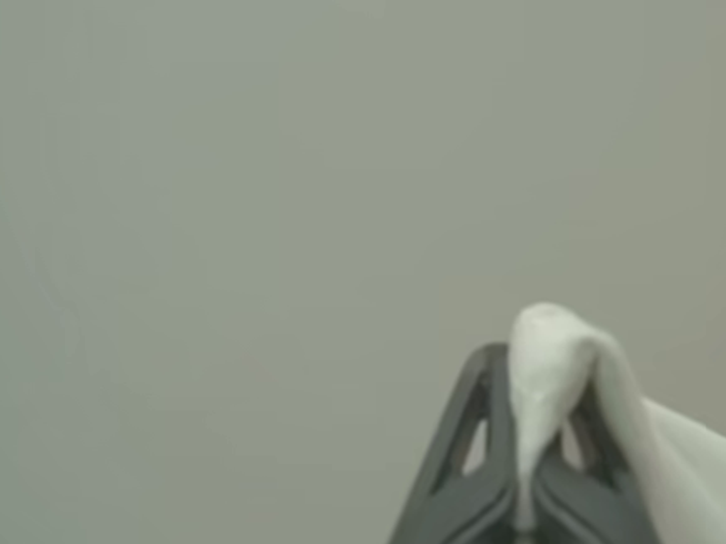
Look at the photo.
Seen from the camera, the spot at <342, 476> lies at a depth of 42.0 cm.
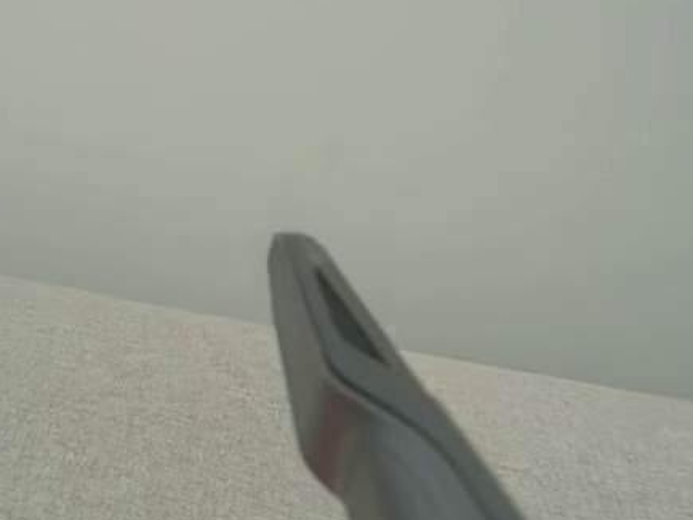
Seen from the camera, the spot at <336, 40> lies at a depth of 60.5 cm.
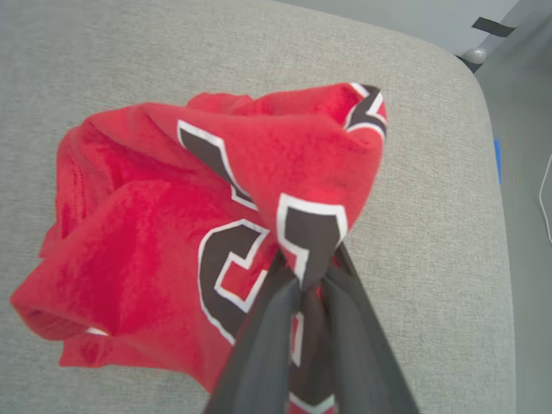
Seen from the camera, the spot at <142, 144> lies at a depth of 13.6 cm.
